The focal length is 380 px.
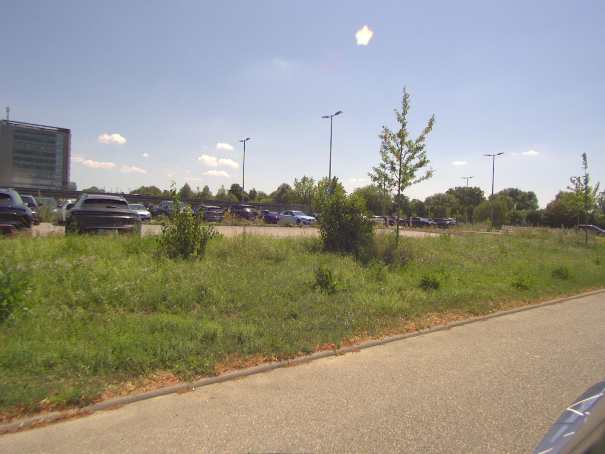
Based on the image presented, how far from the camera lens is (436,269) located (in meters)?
9.57

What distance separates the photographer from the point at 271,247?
30.2 feet

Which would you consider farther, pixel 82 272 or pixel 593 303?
pixel 593 303

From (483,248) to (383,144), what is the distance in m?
6.30

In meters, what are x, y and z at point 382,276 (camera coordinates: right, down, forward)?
(1.67, 0.99, 7.98)

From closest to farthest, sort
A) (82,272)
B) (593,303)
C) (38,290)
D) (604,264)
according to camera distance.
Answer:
(38,290)
(82,272)
(593,303)
(604,264)

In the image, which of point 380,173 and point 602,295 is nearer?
point 602,295

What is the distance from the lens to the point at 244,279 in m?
6.68

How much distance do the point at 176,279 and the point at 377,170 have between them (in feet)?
23.7

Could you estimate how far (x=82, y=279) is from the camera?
5263 millimetres

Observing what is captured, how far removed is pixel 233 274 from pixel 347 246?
15.9ft

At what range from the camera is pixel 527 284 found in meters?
8.79

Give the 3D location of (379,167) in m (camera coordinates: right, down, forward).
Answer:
(2.18, -1.64, 10.90)

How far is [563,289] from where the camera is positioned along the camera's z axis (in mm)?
8779

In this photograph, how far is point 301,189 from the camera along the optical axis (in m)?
72.7

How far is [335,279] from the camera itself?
7.05m

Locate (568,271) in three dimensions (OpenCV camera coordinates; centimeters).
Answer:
(685, 110, 1023)

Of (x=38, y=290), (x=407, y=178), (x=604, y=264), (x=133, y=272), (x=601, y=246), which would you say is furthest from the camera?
(x=601, y=246)

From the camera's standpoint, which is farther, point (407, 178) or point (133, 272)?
point (407, 178)

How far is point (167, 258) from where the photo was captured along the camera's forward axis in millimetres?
7611

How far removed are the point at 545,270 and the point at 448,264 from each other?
289 cm

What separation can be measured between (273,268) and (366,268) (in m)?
2.06

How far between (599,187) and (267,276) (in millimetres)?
19581
